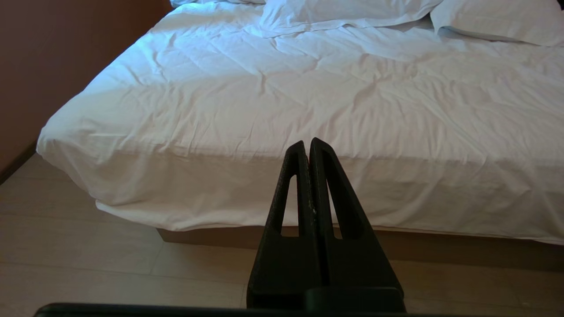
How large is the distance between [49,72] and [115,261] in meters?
1.202

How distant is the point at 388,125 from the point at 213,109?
42.1cm

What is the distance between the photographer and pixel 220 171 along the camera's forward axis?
685 millimetres

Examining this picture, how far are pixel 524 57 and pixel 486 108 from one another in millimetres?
383

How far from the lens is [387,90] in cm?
75.3

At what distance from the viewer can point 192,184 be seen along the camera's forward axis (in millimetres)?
732

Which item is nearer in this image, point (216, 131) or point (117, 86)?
point (216, 131)

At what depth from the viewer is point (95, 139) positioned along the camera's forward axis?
0.700m

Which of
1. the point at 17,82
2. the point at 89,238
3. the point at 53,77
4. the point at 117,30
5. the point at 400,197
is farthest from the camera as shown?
the point at 117,30

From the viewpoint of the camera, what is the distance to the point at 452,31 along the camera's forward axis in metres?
0.996

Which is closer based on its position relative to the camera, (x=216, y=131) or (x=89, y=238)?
(x=216, y=131)

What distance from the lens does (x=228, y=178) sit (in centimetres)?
69.8

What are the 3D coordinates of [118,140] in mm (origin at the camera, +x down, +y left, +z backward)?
(-56, 374, -684)

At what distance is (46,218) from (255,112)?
1218 millimetres

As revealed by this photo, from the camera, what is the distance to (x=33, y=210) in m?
1.340

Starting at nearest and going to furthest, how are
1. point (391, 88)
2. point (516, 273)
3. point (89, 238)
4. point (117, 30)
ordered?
point (391, 88)
point (516, 273)
point (89, 238)
point (117, 30)

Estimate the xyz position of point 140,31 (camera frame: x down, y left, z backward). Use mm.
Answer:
(-1057, 1075, -2275)

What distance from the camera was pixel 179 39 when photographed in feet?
3.416

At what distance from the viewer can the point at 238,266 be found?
1.068 meters

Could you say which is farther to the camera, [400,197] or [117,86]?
[117,86]

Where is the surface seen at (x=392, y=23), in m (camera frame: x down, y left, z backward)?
(-0.530, -0.441, -1.062)

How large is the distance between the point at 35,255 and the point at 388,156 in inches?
55.51

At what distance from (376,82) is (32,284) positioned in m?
1.414
